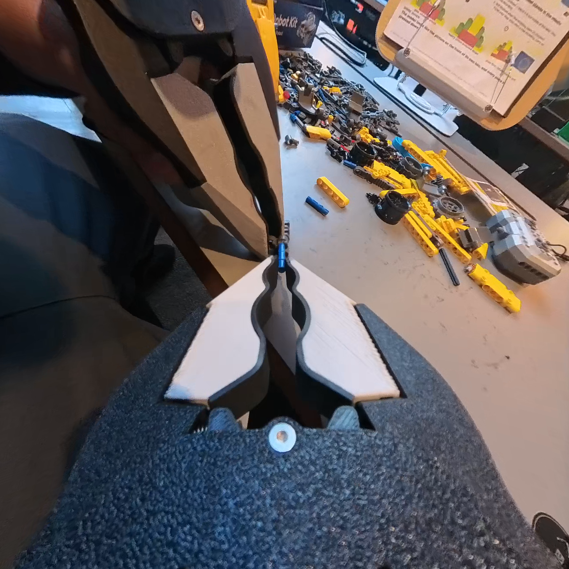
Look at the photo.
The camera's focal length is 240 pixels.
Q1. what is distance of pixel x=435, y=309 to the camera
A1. 20.8 cm

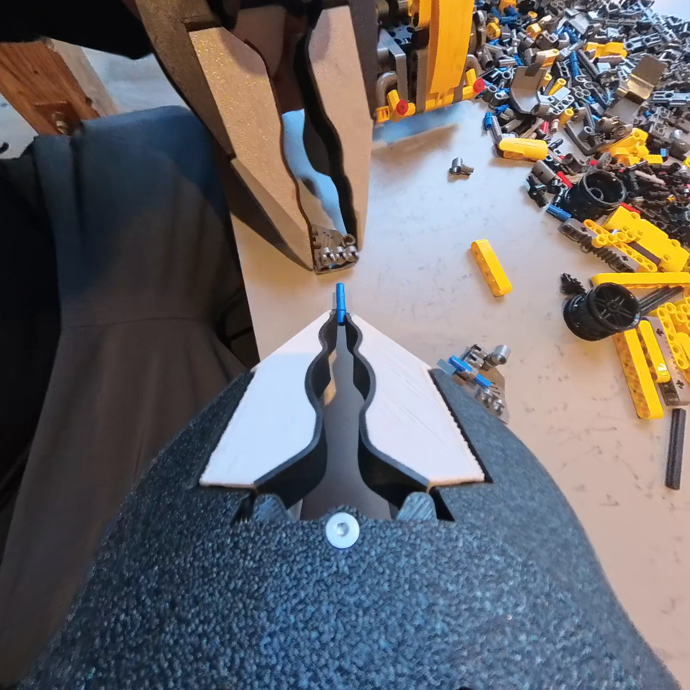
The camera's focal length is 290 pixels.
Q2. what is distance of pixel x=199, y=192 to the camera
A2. 27.9 cm

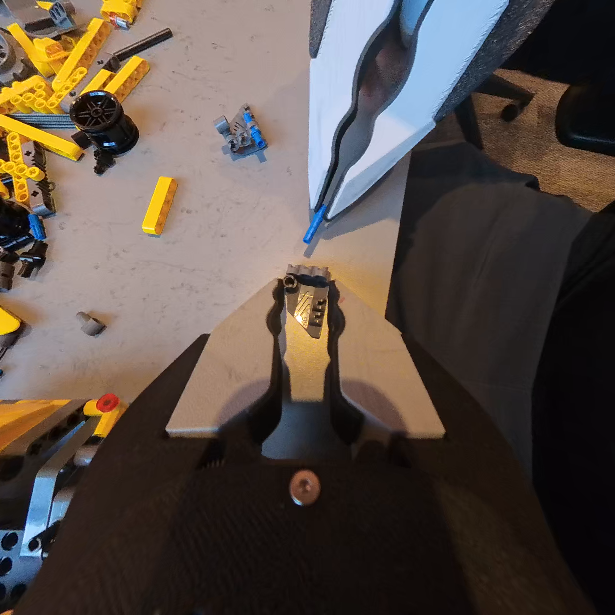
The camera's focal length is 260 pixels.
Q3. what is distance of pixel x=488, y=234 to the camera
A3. 24.6 cm

